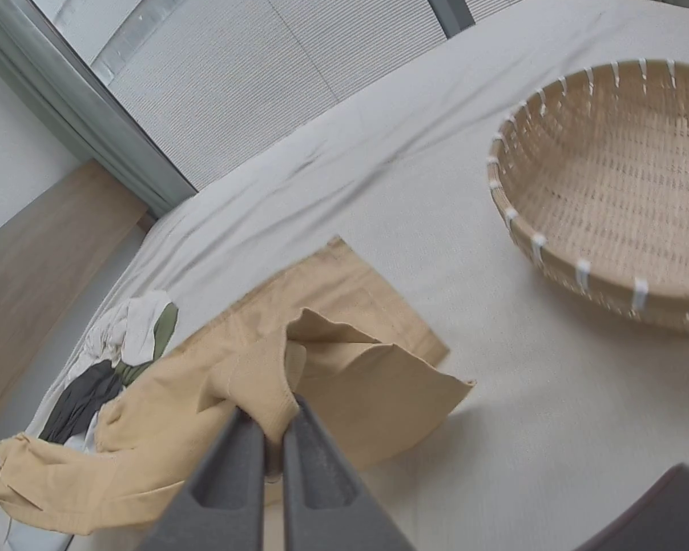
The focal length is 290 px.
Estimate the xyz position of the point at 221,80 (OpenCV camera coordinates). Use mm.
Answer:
(-479, -806, 983)

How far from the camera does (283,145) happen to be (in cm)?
93.9

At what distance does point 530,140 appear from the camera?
0.858 ft

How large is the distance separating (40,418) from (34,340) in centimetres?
28.9

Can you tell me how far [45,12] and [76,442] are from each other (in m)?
1.800

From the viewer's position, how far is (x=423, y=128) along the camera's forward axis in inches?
19.38

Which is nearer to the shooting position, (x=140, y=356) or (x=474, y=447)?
(x=474, y=447)

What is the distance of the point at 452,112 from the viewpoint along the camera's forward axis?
0.477 metres

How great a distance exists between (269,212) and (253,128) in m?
0.761

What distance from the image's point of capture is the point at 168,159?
3.815ft

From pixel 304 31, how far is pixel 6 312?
1472 mm

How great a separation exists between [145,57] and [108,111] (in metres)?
0.296

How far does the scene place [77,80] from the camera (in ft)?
2.424

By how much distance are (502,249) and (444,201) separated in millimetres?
111

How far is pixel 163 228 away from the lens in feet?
3.496

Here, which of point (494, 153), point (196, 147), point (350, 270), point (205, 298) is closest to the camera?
point (494, 153)

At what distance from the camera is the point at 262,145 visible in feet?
3.841

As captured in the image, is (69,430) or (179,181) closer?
(69,430)

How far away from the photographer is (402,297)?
29.5 centimetres

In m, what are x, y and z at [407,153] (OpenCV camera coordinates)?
(0.109, -0.195, 0.467)

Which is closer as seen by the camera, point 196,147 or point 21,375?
point 21,375

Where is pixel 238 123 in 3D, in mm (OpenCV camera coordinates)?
(-434, -654, 1103)

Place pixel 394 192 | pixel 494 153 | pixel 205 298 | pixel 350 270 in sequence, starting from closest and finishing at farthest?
pixel 494 153, pixel 350 270, pixel 394 192, pixel 205 298
